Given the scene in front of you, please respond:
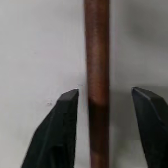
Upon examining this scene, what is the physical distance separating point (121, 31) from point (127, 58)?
0.015 meters

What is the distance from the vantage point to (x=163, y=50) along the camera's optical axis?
92mm

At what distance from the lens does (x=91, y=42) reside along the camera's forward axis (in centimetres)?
8.5

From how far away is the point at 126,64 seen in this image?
96 millimetres

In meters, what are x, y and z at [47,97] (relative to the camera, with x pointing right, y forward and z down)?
(-0.027, 0.124, 0.010)

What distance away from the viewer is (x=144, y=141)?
0.271ft

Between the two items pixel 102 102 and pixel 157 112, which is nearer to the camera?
pixel 157 112

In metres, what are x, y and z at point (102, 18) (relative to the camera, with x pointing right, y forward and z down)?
(0.009, 0.081, -0.032)

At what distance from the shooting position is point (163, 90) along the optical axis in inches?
3.82

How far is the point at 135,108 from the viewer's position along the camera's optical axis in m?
0.093

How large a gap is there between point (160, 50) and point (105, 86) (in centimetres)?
3.7

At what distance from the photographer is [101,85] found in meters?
0.091

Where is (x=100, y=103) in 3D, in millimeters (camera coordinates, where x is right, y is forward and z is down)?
(9, 94, 11)

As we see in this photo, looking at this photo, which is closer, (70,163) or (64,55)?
(70,163)

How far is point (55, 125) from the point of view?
0.226ft

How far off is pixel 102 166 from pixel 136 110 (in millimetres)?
42

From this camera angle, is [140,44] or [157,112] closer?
[157,112]

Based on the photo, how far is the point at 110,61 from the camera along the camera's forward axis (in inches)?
3.80

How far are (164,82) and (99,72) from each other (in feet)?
0.131

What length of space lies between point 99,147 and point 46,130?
1.73 inches

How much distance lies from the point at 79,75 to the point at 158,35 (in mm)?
52
